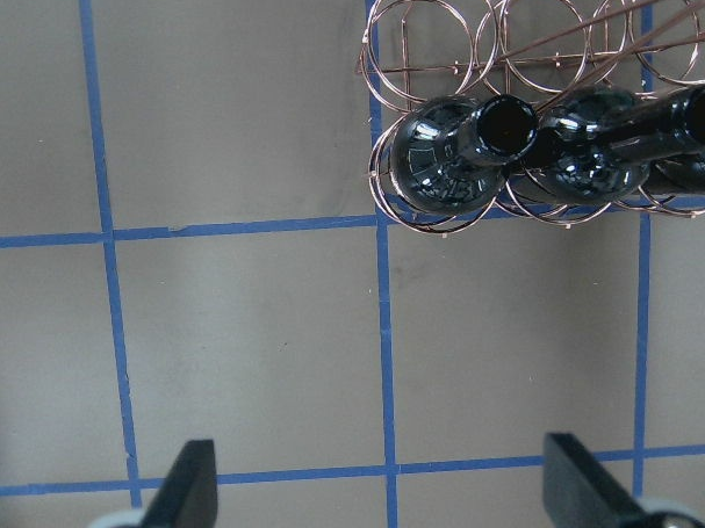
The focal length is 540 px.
the basket at (426,30) L/R of the gripper: right
Tool tip up/down in camera frame to the basket at (426,30): up
remaining stroke from fingertips to the basket at (426,30): 321 millimeters
